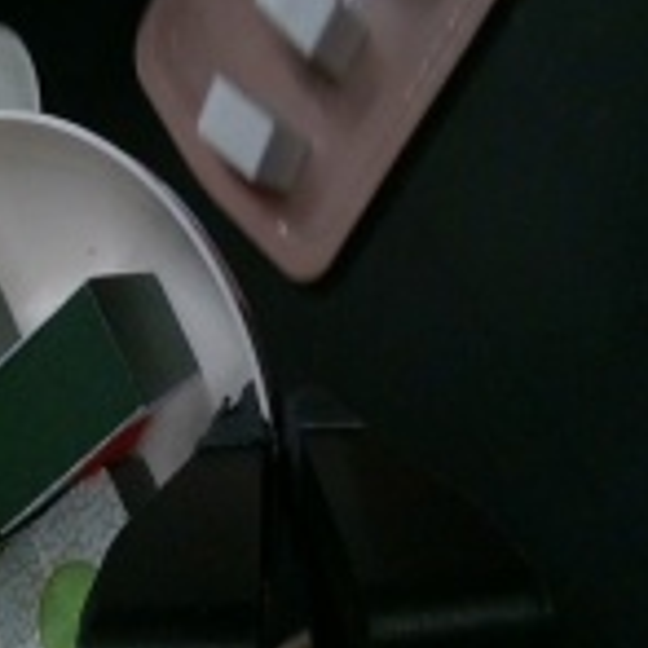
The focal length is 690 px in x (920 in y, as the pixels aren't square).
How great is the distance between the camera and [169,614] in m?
0.073

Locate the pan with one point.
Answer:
[72,196]

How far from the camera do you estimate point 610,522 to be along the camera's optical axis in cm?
28.5

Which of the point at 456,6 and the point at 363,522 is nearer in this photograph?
the point at 363,522

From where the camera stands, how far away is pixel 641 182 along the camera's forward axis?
28.4 centimetres

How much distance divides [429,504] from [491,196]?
0.757 feet

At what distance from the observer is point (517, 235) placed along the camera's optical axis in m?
0.303

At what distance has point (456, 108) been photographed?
315 millimetres

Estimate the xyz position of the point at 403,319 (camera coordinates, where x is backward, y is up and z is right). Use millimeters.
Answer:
(-323, 1, 35)

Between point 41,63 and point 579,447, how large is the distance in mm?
353

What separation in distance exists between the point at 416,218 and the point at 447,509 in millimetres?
238

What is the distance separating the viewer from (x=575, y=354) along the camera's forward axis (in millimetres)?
293

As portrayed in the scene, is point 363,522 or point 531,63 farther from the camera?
point 531,63

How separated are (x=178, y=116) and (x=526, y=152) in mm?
175

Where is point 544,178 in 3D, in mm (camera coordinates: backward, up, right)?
(-299, 45, 90)

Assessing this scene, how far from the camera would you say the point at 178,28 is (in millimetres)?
374

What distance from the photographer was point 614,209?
28.8 centimetres
